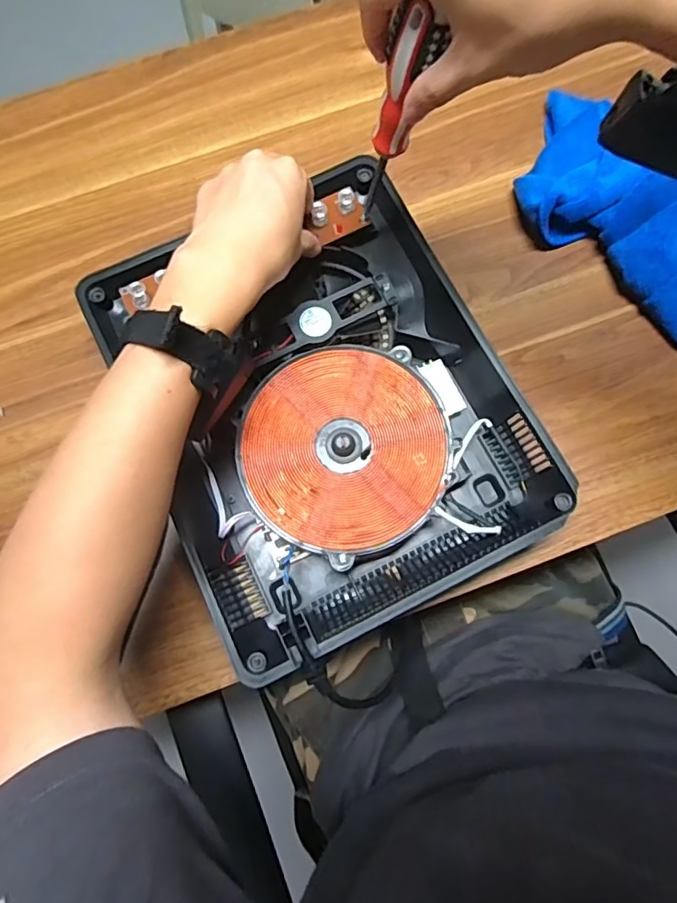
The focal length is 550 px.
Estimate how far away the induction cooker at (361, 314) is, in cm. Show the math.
Endpoints: (172, 239), (352, 642)
True size ≈ 34.8 cm
Size in pixels = sqrt((352 - 172)^2 + (642 - 239)^2) = 441 px
Distance = focal length * true size / size in pixels = 550 * 34.8 / 441 = 43.4 cm
